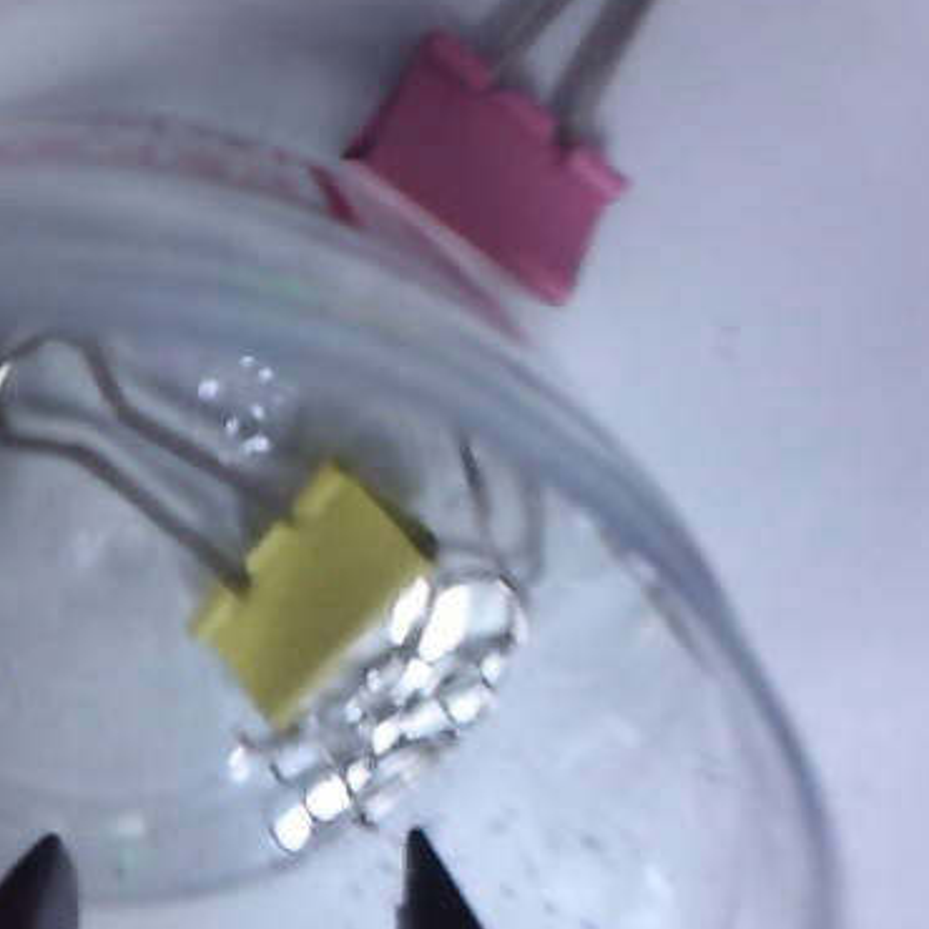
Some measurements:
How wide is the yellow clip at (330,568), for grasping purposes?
Looks like 1.5 centimetres.
